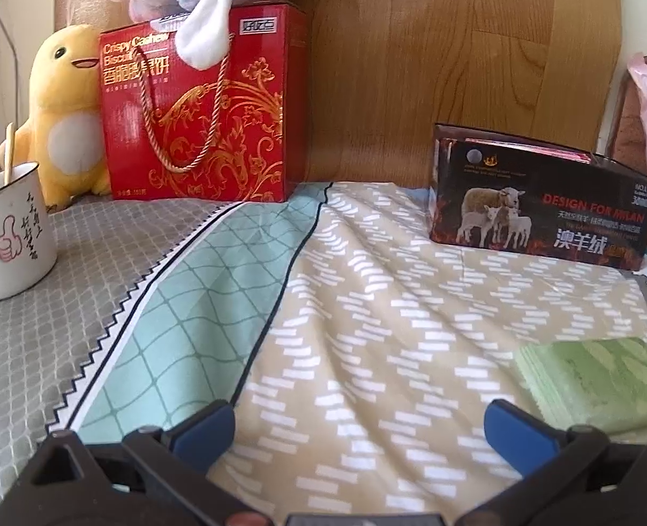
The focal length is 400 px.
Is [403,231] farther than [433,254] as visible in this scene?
Yes

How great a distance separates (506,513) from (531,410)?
122mm

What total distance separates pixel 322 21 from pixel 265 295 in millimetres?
331

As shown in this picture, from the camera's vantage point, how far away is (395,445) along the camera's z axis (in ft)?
0.474

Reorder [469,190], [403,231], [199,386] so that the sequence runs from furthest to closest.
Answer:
[403,231], [469,190], [199,386]

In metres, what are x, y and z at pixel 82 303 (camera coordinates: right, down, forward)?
(-0.158, 0.021, 0.226)

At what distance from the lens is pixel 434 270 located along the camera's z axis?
0.265m

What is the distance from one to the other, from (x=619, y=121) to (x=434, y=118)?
239 mm

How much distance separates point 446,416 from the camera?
15.6 cm

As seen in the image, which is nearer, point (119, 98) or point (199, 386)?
point (199, 386)

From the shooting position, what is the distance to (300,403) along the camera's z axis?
0.166m

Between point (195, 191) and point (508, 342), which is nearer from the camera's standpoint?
point (508, 342)

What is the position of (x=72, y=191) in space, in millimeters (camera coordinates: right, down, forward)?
(-299, -93, 403)

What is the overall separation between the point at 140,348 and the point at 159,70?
0.287 m

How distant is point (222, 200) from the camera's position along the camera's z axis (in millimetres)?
399

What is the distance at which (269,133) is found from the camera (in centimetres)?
36.1

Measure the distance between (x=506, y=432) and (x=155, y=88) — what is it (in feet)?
1.319

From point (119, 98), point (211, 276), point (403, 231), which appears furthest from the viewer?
point (119, 98)

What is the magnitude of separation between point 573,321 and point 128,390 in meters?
0.252

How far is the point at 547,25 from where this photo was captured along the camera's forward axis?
33.4cm

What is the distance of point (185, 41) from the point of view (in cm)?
28.3

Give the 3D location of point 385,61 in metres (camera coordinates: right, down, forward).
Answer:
(0.063, -0.228, 0.406)

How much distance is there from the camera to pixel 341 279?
254mm
